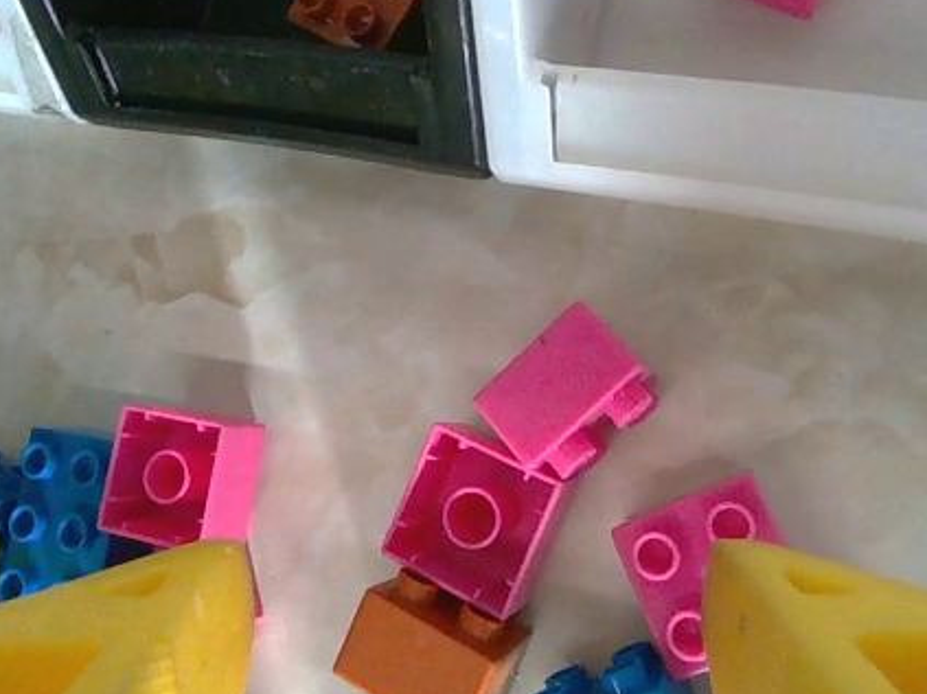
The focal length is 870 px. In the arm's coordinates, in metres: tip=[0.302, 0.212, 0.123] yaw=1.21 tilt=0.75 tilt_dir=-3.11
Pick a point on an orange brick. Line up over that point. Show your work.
Orange brick: pixel (432, 662)
Going straight down, the gripper lands at: (626, 524)
Gap right in the picture ≈ -0.039 m
Gap up in the picture ≈ -0.027 m
Picture right, in the arm's axes = (cos(yaw), sin(yaw)) = (cos(1.21), sin(1.21)) = (0.353, 0.936)
Picture up, in the arm's axes = (-sin(yaw), cos(yaw)) = (-0.936, 0.353)
Move = gap right * picture right + gap up * picture up = -0.039 * (0.353, 0.936) + (-0.027) * (-0.936, 0.353) = (0.012, -0.046) m
Target = tip + move = (0.302, 0.212) + (0.012, -0.046) = (0.314, 0.166) m
Length of the move = sqrt(0.012^2 + (-0.046)^2) = 0.048 m
Lined up before moving (within 0.02 m)? 0.048 >= 0.02, so no
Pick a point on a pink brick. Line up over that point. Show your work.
Pink brick: pixel (474, 515)
Going straight down, the gripper lands at: (626, 524)
Gap right in the picture ≈ -0.033 m
Gap up in the picture ≈ 0.002 m
Picture right, in the arm's axes = (cos(yaw), sin(yaw)) = (cos(1.21), sin(1.21)) = (0.353, 0.936)
Picture up, in the arm's axes = (-sin(yaw), cos(yaw)) = (-0.936, 0.353)
Move = gap right * picture right + gap up * picture up = -0.033 * (0.353, 0.936) + 0.002 * (-0.936, 0.353) = (-0.014, -0.030) m
Target = tip + move = (0.302, 0.212) + (-0.014, -0.030) = (0.288, 0.182) m
Length of the move = sqrt((-0.014)^2 + (-0.030)^2) = 0.033 m
Lined up before moving (within 0.02 m)? 0.033 >= 0.02, so no
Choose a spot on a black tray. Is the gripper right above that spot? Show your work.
Black tray: pixel (244, 84)
Going straight down, the gripper lands at: (626, 524)
Gap right in the picture ≈ -0.082 m
Gap up in the picture ≈ 0.102 m
Picture right, in the arm's axes = (cos(yaw), sin(yaw)) = (cos(1.21), sin(1.21)) = (0.353, 0.936)
Picture up, in the arm's axes = (-sin(yaw), cos(yaw)) = (-0.936, 0.353)
Move = gap right * picture right + gap up * picture up = -0.082 * (0.353, 0.936) + 0.102 * (-0.936, 0.353) = (-0.124, -0.041) m
Target = tip + move = (0.302, 0.212) + (-0.124, -0.041) = (0.178, 0.171) m
Length of the move = sqrt((-0.124)^2 + (-0.041)^2) = 0.131 m
Lined up (within 0.02 m)? 0.131 >= 0.02, so no
